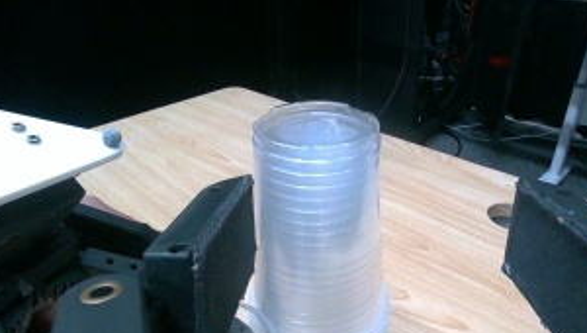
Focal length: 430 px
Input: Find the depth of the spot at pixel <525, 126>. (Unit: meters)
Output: 2.000 metres.
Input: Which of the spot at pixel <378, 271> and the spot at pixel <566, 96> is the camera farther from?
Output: The spot at pixel <566, 96>.
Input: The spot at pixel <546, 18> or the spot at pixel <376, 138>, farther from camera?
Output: The spot at pixel <546, 18>.
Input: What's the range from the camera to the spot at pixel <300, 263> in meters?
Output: 0.167 metres.
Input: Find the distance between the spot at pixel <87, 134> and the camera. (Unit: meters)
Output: 0.166 metres.
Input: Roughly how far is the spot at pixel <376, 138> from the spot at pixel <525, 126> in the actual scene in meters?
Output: 2.165 metres.
